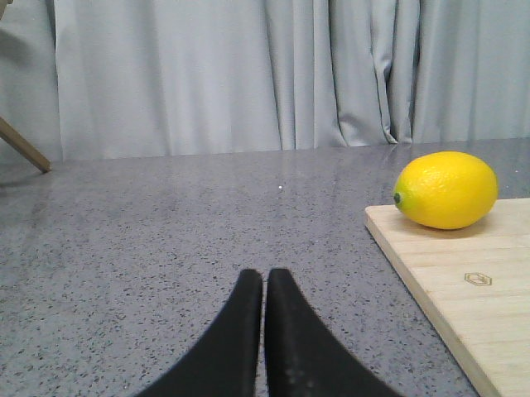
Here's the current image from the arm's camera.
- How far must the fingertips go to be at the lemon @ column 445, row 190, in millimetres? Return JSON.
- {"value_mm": 243}
